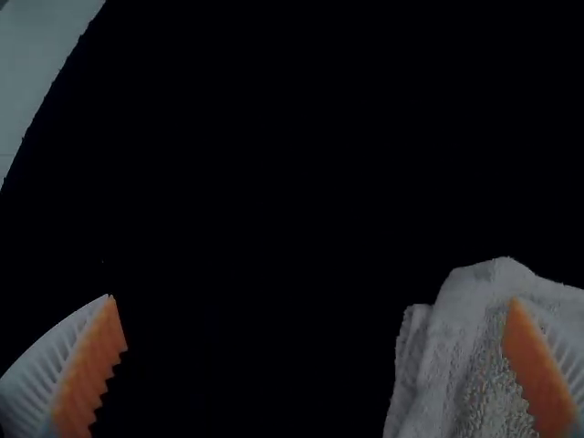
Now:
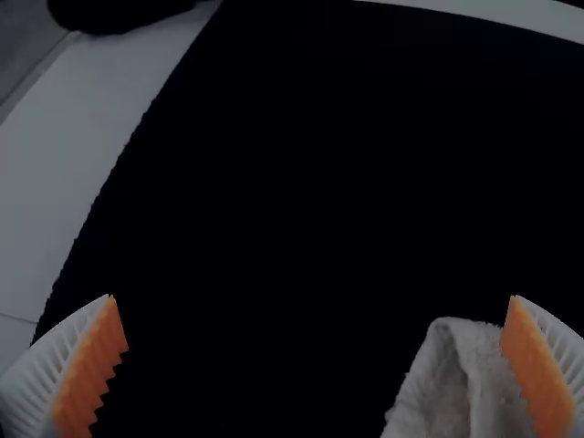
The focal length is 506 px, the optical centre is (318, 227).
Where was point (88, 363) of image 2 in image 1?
on the gripper
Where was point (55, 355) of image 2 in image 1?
on the gripper
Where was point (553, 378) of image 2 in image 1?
on the gripper
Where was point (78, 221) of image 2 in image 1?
[11, 158]
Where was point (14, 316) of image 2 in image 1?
out of view
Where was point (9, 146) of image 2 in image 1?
out of view
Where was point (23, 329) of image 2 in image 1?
out of view
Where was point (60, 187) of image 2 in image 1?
out of view
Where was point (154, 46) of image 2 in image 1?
out of view
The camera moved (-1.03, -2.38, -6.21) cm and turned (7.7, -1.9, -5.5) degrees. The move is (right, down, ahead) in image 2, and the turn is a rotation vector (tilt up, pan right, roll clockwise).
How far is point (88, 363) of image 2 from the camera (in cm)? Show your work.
Match in image 1: it moves with the camera, so can't triangulate
Depth by eye ≈ 10.2 cm
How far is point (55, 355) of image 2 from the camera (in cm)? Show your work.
Match in image 1: it moves with the camera, so can't triangulate
Depth by eye ≈ 9.6 cm
